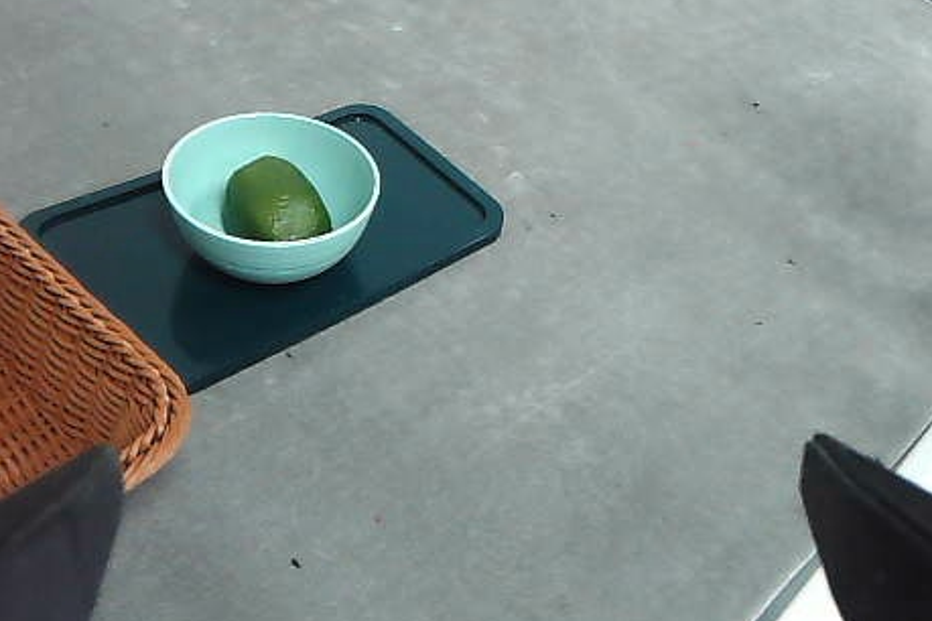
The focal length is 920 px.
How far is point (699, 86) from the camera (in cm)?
79.3
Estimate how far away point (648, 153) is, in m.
0.708
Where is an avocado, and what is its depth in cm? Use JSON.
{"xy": [279, 201], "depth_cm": 53.4}
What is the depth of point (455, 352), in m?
0.532
